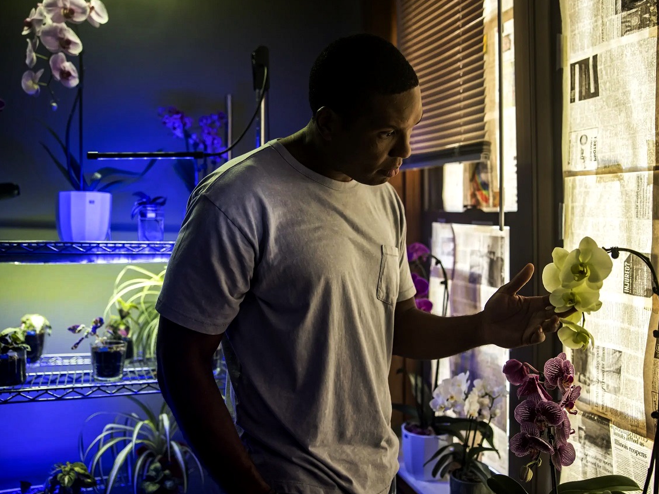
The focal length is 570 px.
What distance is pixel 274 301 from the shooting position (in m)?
0.97

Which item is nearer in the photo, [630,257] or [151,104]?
[630,257]

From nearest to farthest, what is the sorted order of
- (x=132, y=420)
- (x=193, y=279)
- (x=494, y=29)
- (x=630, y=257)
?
(x=193, y=279), (x=630, y=257), (x=494, y=29), (x=132, y=420)

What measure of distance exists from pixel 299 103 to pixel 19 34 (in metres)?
1.09

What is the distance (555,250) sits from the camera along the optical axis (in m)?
0.84

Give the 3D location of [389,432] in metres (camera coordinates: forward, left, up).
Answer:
(1.06, -0.11, -0.35)

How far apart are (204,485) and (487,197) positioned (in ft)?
4.72

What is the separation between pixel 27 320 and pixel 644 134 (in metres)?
1.89

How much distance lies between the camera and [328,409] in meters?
0.98

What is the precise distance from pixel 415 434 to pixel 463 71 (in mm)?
1175

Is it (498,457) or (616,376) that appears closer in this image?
(616,376)

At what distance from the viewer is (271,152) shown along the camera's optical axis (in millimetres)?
1035

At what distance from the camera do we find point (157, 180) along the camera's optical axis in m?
2.32

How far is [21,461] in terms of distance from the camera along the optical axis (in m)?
2.16

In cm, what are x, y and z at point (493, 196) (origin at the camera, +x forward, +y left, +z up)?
(177, -51, 16)

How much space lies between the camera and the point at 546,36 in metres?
1.38

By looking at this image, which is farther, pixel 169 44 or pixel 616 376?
pixel 169 44

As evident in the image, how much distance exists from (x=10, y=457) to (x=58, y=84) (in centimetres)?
141

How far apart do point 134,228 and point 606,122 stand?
175 centimetres

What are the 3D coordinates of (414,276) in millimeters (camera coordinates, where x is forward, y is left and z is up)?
(1785, -268, -93)

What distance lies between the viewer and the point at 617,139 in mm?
1208

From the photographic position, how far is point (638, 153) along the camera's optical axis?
3.79ft

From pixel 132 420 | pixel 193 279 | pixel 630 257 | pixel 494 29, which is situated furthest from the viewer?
pixel 132 420
